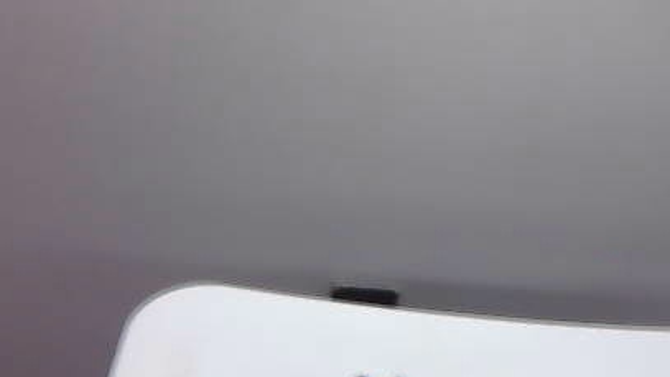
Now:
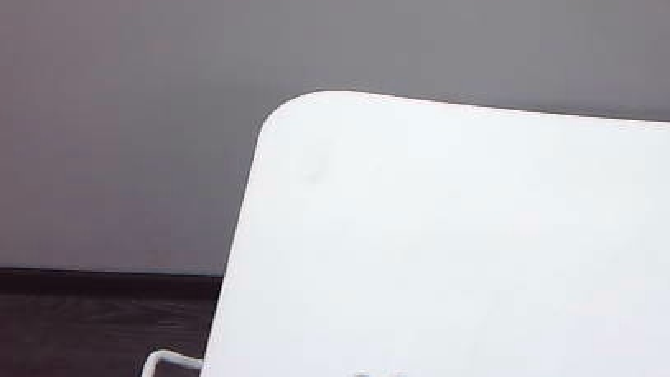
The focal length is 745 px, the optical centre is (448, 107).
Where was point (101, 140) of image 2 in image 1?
out of view
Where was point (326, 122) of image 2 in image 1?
[196, 318]
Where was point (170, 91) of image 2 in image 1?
[27, 257]
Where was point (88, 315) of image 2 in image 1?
out of view
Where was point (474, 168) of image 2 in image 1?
[337, 367]
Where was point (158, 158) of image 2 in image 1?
[3, 327]
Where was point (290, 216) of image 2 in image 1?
out of view
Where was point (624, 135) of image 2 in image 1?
[477, 334]
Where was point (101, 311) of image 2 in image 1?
out of view
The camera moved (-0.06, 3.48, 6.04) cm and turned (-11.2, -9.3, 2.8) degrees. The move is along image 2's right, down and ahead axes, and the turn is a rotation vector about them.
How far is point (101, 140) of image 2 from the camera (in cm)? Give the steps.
Match in image 1: out of view, so can't triangulate
Depth ~ 98.5 cm
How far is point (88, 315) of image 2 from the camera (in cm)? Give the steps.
Match in image 1: out of view, so can't triangulate
Depth ~ 116.9 cm
